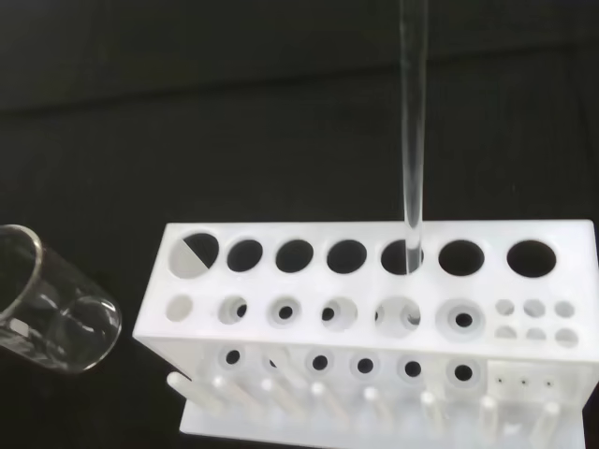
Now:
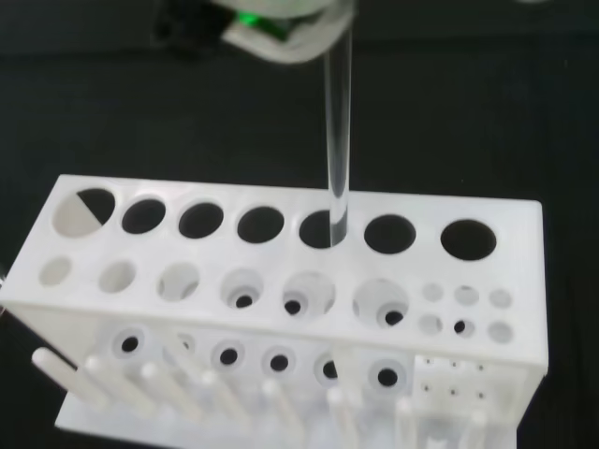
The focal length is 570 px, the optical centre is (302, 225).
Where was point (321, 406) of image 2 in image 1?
[408, 401]
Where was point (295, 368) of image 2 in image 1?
[380, 369]
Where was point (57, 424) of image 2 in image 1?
[182, 429]
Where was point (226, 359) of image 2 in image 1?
[317, 365]
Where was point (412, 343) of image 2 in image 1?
[492, 353]
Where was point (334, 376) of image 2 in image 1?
[416, 375]
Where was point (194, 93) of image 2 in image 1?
[254, 120]
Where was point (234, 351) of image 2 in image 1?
[324, 357]
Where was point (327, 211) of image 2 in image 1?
[402, 241]
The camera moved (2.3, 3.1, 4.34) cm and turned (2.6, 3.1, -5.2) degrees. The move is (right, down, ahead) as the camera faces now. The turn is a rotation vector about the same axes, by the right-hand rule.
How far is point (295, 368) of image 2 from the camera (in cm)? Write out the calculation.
In image 1: (380, 369)
Lens distortion: small
Without the rotation = (380, 369) rotated by (-2.6, -3.1, 5.2) degrees = (335, 401)
Parallax in x = 335 - 295 = 40 px
Pixels from centre = 335 - 302 = 33 px
Depth = (focal length * move right - pixels from centre * move ahead) / parallax = (570 * 2.3 - 33 * 4.34) / 40 = (1311 - 143.22) / 40 = 1167.78 / 40 = 29.2 cm
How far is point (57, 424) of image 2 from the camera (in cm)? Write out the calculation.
In image 1: (182, 429)
Lens distortion: small
Without the rotation = (182, 429) rotated by (-2.6, -3.1, 5.2) degrees = (127, 448)
Parallax in x = 127 - 57 = 70 px
Pixels from centre = 127 - 302 = -175 px
Depth = (focal length * move right - pixels from centre * move ahead) / parallax = (570 * 2.3 - (-175) * 4.34) / 70 = (1311 - (-759.5)) / 70 = 2070.5 / 70 = 29.6 cm
